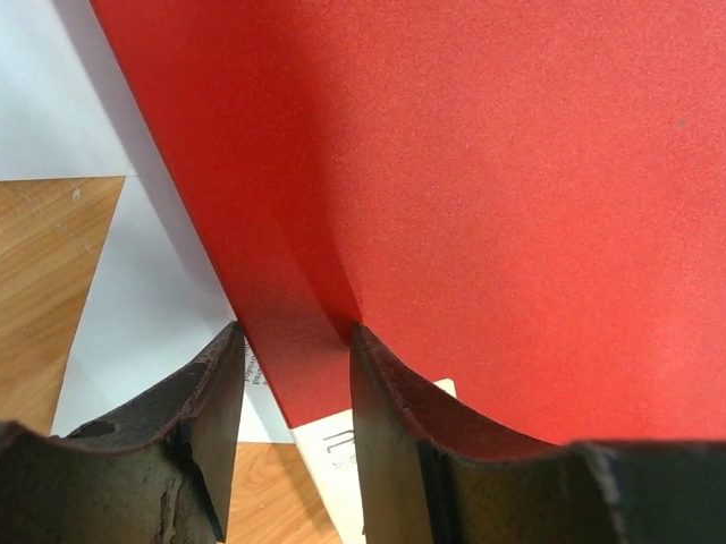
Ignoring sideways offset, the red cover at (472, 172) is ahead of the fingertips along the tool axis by 0.028 m.
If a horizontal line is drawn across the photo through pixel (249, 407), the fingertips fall above it.
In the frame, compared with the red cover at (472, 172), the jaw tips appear lower.
